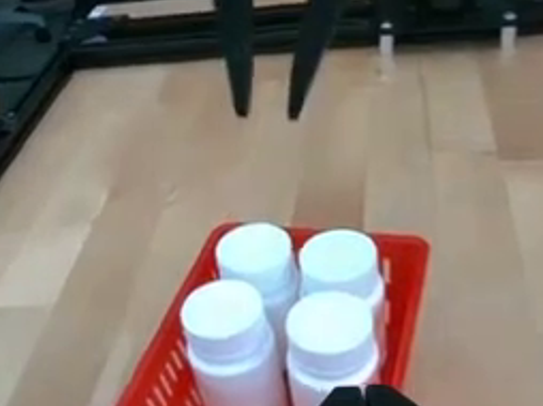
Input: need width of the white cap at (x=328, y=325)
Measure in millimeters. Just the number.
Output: 35
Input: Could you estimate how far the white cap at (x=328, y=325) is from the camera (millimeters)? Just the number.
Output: 290
